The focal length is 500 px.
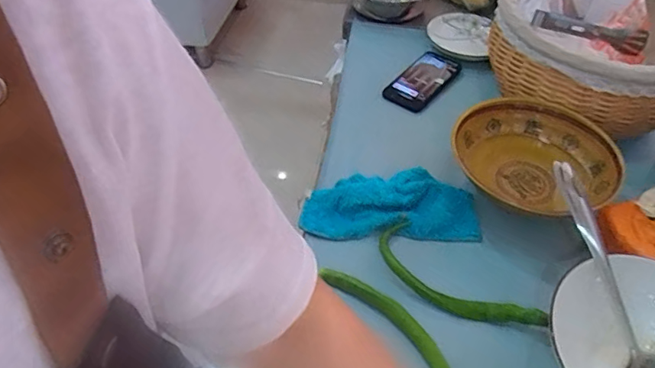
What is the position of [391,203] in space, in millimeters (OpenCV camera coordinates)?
(82, 24, 631)

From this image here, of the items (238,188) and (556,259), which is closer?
(238,188)

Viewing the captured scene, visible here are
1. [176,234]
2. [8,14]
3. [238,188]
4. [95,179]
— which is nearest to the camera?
[8,14]

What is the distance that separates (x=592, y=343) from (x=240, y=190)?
0.430 meters

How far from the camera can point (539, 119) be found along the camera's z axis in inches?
27.33

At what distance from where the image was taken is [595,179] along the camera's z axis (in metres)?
0.644

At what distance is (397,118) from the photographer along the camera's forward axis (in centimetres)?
88.9

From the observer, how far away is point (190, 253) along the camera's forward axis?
0.793 ft

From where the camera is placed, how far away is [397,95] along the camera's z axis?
0.818 metres

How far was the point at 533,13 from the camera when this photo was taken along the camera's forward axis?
0.706 meters

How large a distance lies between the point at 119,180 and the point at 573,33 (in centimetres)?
72.2

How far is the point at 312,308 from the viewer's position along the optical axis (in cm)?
33.6

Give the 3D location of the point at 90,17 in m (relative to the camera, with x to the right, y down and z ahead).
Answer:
(-0.084, -0.059, 0.179)

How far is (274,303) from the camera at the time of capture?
0.965ft

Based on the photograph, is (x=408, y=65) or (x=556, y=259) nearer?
(x=556, y=259)

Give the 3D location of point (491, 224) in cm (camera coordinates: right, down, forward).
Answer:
(21.4, 5.3, 64.2)

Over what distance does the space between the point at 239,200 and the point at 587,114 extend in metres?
0.598

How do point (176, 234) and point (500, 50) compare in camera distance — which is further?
point (500, 50)

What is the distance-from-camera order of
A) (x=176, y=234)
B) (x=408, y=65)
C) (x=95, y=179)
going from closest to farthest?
(x=95, y=179), (x=176, y=234), (x=408, y=65)

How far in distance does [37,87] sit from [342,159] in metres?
0.818

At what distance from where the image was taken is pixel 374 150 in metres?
0.934

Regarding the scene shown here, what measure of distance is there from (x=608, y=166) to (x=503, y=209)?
148 millimetres

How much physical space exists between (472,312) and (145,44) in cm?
46.5
